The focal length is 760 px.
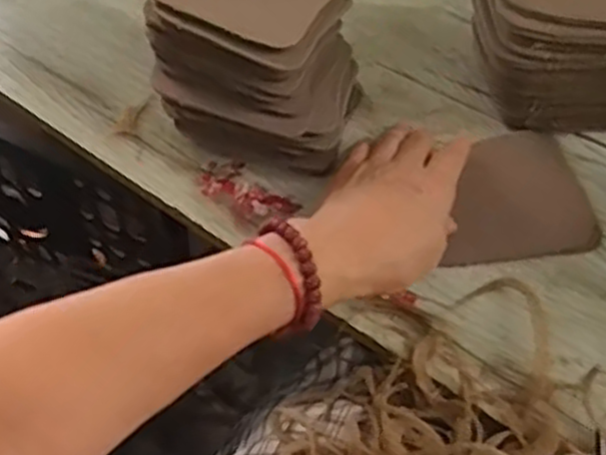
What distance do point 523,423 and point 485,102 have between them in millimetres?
234

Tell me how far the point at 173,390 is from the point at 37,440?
75 millimetres

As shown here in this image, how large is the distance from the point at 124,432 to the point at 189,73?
24.1cm

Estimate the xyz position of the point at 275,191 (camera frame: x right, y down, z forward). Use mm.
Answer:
(-19, -24, 521)

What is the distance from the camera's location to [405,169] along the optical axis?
1.524 ft

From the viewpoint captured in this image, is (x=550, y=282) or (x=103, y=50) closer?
(x=550, y=282)

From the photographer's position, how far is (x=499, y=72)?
51.2cm

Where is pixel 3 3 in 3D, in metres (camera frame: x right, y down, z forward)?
(-0.246, -0.184, 0.598)

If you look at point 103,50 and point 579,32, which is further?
point 103,50

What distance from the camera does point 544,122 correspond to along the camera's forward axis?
54.2cm

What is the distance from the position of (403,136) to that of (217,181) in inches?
5.06

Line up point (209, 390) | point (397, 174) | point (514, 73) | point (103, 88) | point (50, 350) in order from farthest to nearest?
point (209, 390) > point (103, 88) > point (514, 73) > point (397, 174) > point (50, 350)

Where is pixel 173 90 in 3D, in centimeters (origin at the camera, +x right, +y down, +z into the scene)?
(-8.7, -9.2, 50.2)

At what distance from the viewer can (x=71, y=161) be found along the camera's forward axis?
64.1 centimetres

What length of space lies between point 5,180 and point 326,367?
37.4 cm

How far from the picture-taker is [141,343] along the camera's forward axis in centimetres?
34.5

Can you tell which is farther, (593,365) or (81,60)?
(81,60)

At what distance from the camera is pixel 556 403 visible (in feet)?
1.494

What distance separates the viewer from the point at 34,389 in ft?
1.029

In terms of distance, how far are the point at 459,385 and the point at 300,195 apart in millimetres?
157

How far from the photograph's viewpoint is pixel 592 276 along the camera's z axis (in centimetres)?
50.0

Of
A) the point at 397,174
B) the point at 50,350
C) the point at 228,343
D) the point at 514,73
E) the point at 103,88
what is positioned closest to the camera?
the point at 50,350

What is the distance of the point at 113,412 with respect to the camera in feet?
1.116
